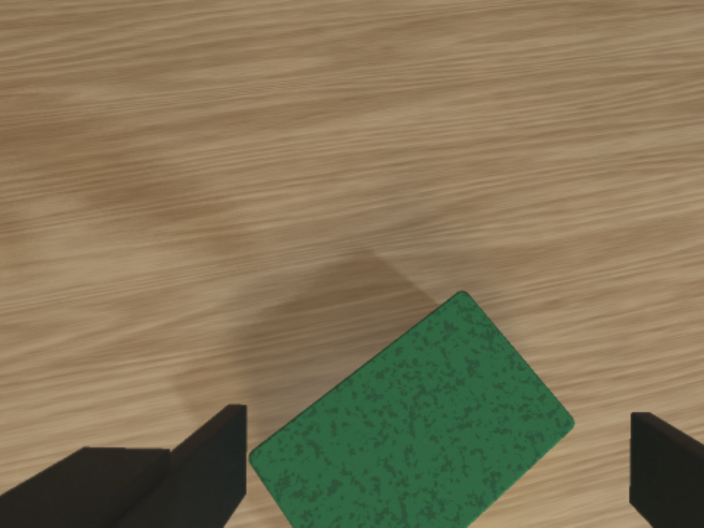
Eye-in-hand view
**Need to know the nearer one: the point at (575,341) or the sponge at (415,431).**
sponge at (415,431)

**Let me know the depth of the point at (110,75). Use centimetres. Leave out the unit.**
30.7

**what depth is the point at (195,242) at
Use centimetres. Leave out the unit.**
27.4

